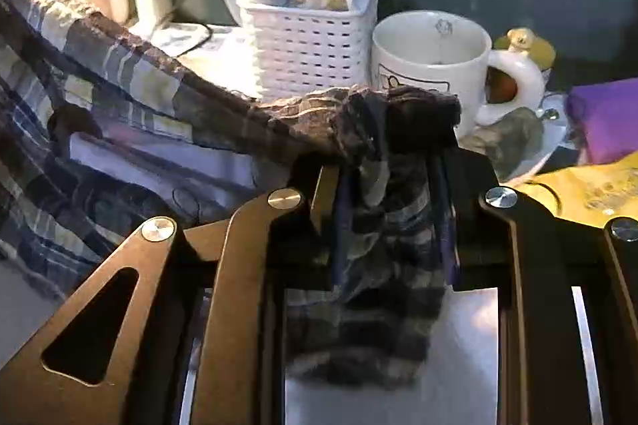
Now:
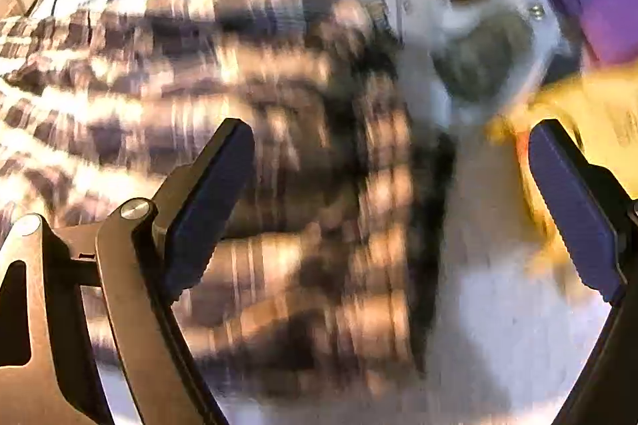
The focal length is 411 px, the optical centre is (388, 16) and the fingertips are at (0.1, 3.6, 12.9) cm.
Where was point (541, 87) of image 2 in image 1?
[540, 170]
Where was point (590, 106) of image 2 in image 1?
[572, 185]
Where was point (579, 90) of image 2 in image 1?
[564, 173]
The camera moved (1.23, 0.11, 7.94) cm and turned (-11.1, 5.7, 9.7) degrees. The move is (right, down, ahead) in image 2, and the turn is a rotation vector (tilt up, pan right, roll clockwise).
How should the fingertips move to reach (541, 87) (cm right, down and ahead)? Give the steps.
In image 1: (540, 170)
Lens distortion: too large to triangulate
Depth by eye: about 22.5 cm
Right of the camera: about 8.9 cm
Down from the camera: about 4.2 cm
From the fingertips = (right, down, depth) - fingertips = (8.9, 4.2, 22.5) - (0.1, 3.6, 12.9) = (8.8, 0.6, 9.6) cm
Between the fingers? no
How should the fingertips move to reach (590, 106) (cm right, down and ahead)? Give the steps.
In image 1: (572, 185)
Lens distortion: too large to triangulate
Depth by eye: about 16.0 cm
Right of the camera: about 8.8 cm
Down from the camera: about 3.9 cm
From the fingertips = (right, down, depth) - fingertips = (8.8, 3.9, 16.0) - (0.1, 3.6, 12.9) = (8.7, 0.3, 3.1) cm
Between the fingers? no
